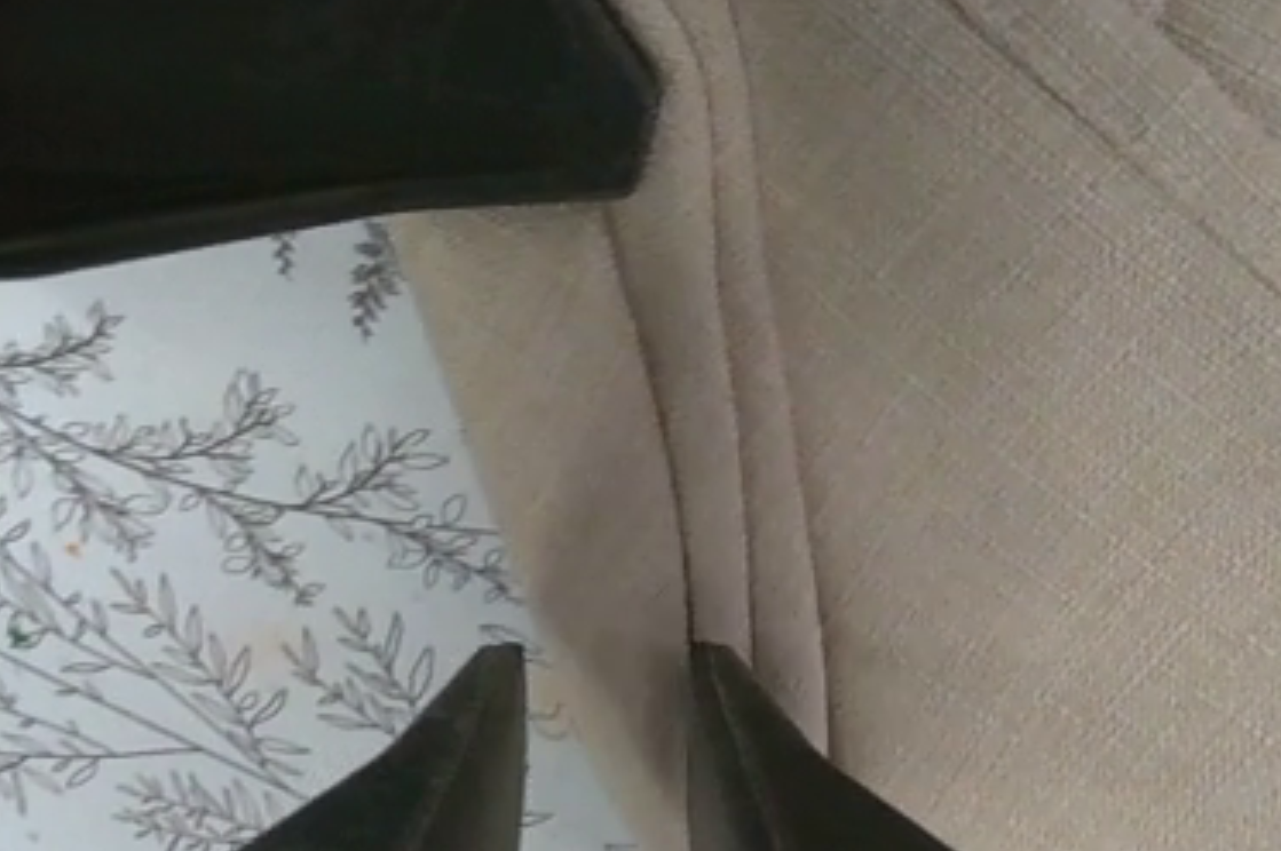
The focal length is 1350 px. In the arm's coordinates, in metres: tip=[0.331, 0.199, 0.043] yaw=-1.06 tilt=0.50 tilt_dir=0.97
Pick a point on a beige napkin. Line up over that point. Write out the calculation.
Beige napkin: pixel (1138, 334)
Spot straight below the gripper: (663, 553)
Error right in the image ≈ 0.054 m
Error up in the image ≈ 0.033 m
Image right, in the arm's axes = (cos(yaw), sin(yaw)) = (cos(-1.06), sin(-1.06)) = (0.489, -0.872)
Image up, in the arm's axes = (-sin(yaw), cos(yaw)) = (0.872, 0.489)
Move = error right × image right + error up × image up = 0.054 × (0.489, -0.872) + 0.033 × (0.872, 0.489) = (0.055, -0.031) m
Goal = tip + move = (0.331, 0.199) + (0.055, -0.031) = (0.386, 0.168) m
Distance to move = √(0.055² + (-0.031)²) = 0.063 m
Lined up already (within 0.02 m)? 0.063 ≥ 0.02, so no
